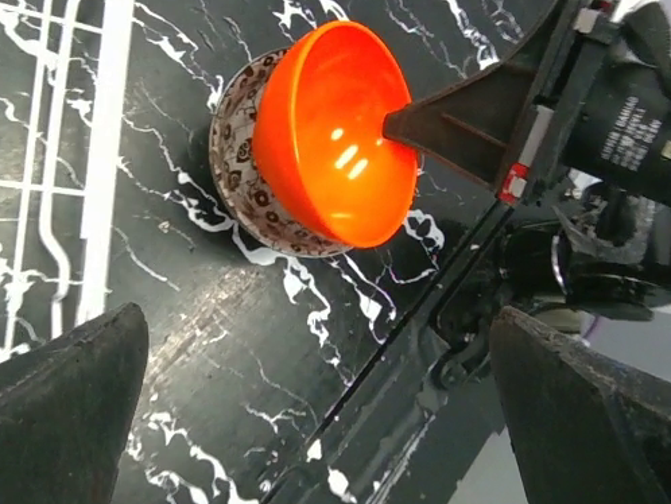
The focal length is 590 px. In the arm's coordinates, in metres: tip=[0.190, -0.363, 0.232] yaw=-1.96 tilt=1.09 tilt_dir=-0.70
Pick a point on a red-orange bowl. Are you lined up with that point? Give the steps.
Red-orange bowl: at (338, 173)
Spot straight below the gripper: (131, 321)
Gap right in the picture ≈ 0.103 m
Gap up in the picture ≈ 0.087 m
Picture right, in the arm's axes = (cos(yaw), sin(yaw)) = (cos(-1.96), sin(-1.96)) = (-0.379, -0.925)
Picture up, in the arm's axes = (-sin(yaw), cos(yaw)) = (0.925, -0.379)
Move = gap right · picture right + gap up · picture up = 0.103 · (-0.379, -0.925) + 0.087 · (0.925, -0.379) = (0.041, -0.128) m
Target = tip + move = (0.190, -0.363) + (0.041, -0.128) = (0.231, -0.491) m
Length of the move = √(0.041² + (-0.128)²) = 0.134 m
Lined up (within 0.02 m)? 0.134 ≥ 0.02, so no
